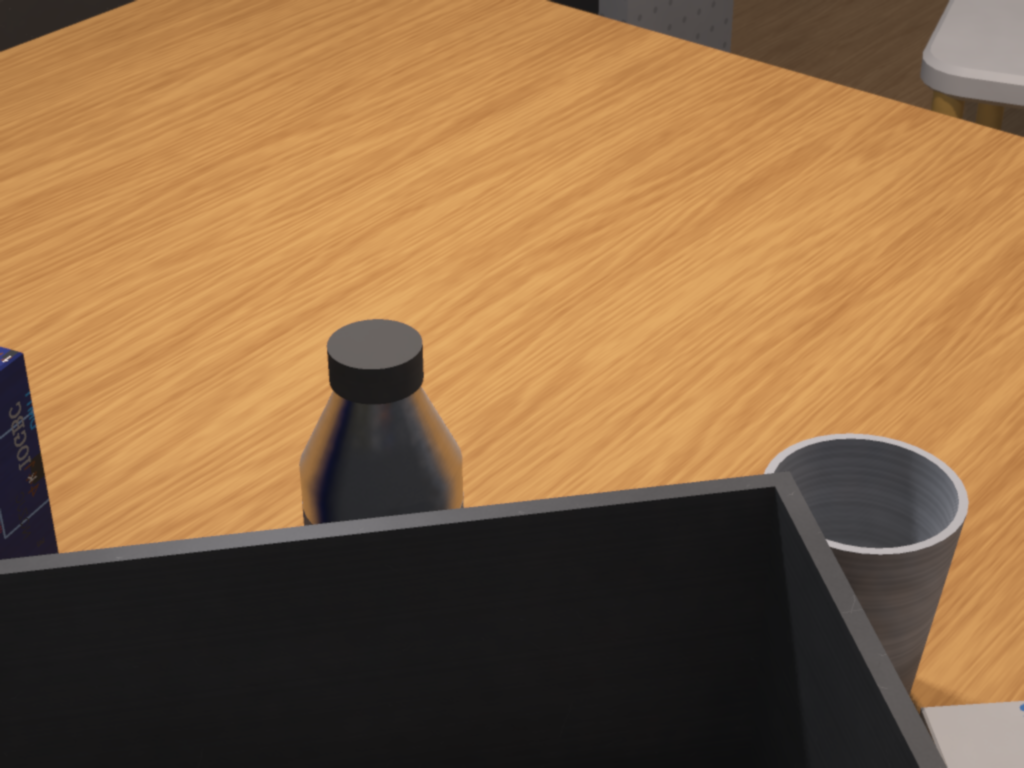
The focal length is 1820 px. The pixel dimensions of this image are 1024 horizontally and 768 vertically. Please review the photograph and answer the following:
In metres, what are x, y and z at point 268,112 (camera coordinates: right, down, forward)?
(-0.143, -0.159, 1.069)

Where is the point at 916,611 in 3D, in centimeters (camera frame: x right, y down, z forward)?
(13.2, 7.4, 59.6)

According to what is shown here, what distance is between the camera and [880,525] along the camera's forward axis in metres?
0.638

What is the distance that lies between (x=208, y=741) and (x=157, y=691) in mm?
26

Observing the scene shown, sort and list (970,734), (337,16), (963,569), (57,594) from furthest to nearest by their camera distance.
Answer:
1. (337,16)
2. (963,569)
3. (970,734)
4. (57,594)

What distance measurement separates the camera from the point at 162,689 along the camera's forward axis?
55.0 centimetres

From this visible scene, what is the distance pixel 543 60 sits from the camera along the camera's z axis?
1.132 m

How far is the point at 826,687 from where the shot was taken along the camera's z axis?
52.0 centimetres

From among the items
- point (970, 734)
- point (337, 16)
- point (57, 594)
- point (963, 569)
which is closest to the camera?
point (57, 594)

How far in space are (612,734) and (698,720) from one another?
0.029 metres

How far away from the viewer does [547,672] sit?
574 millimetres

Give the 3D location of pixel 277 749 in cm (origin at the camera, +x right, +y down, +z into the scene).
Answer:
(-7.4, 11.5, 57.1)

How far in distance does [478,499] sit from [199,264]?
9.65 inches

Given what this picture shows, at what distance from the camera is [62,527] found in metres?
0.733

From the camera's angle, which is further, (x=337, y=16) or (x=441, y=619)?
(x=337, y=16)

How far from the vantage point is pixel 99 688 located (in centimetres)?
54.5

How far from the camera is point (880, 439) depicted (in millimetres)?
626

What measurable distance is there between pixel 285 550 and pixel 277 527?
204mm

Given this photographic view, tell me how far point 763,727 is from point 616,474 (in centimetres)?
19.0

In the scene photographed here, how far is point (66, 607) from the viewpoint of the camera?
1.729ft

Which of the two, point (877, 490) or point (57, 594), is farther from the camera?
point (877, 490)

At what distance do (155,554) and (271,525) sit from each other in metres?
0.210
